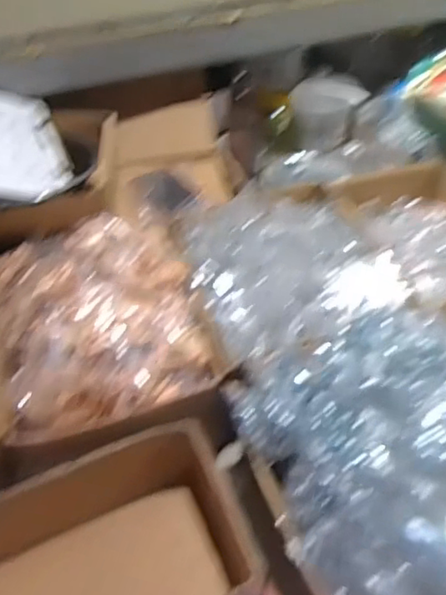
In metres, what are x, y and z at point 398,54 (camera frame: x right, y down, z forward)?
(0.415, -0.574, 1.346)

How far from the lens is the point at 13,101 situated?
93.7cm

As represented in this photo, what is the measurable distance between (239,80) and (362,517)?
660 mm

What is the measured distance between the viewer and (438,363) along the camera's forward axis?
0.57 m

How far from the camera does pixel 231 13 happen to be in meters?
0.92

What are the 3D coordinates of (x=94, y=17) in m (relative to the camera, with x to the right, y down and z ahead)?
(-0.231, -0.504, 1.002)

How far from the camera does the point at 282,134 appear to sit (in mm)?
1137

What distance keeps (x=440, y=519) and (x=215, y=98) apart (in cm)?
75.2

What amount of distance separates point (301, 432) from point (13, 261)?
1.496 feet

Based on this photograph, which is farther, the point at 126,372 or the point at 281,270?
the point at 281,270

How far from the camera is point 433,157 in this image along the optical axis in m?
0.99

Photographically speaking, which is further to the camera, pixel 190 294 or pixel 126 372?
pixel 190 294

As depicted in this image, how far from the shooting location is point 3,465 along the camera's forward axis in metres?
0.66

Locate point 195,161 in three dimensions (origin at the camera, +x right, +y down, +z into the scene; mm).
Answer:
(-48, -242, 1026)

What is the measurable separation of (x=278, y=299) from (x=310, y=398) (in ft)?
0.58

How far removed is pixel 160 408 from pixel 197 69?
686mm

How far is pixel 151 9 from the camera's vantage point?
0.99 meters

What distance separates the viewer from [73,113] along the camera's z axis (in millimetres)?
1175

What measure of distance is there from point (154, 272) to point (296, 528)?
0.34 m

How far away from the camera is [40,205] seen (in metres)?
0.84
